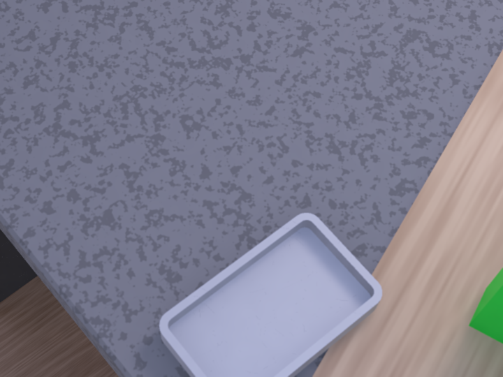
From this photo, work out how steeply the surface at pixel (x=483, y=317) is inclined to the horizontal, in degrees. about 90°
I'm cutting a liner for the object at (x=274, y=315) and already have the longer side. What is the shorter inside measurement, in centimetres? about 4.6 cm
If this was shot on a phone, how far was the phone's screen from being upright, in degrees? about 63°
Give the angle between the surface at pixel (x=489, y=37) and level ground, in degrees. about 0°
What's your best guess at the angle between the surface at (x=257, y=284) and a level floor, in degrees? about 0°
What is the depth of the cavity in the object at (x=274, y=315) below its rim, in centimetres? about 0.8 cm
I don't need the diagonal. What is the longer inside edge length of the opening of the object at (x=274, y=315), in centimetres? about 8.0 cm
